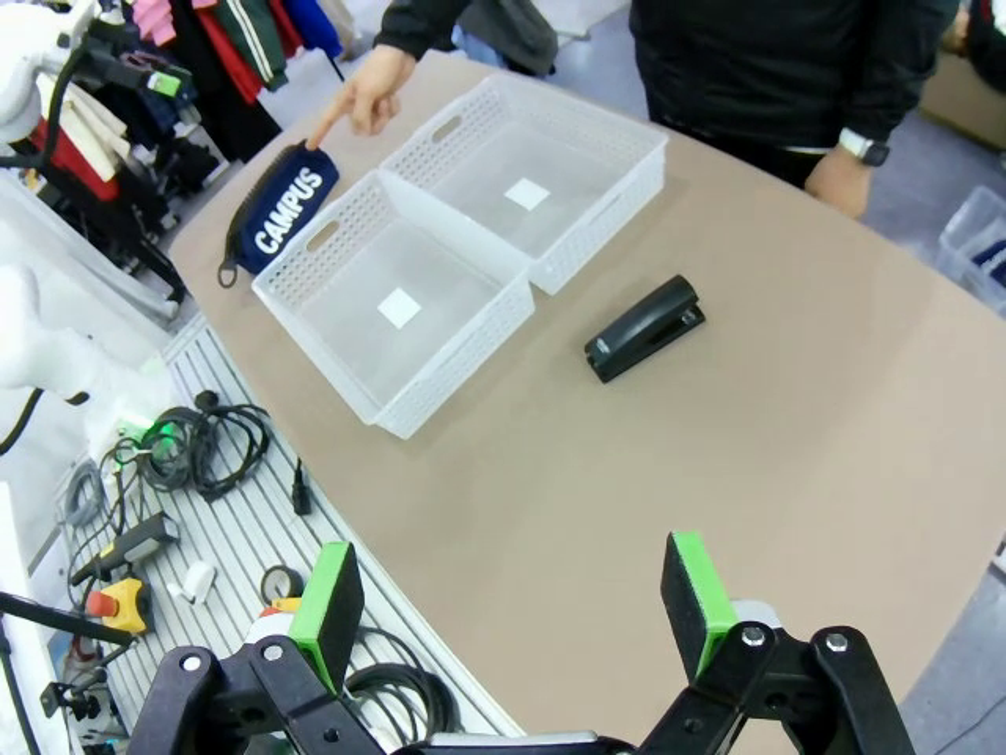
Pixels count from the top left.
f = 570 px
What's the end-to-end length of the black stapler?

My estimate is 11.5 cm.

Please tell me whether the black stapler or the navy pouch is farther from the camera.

It's the navy pouch.

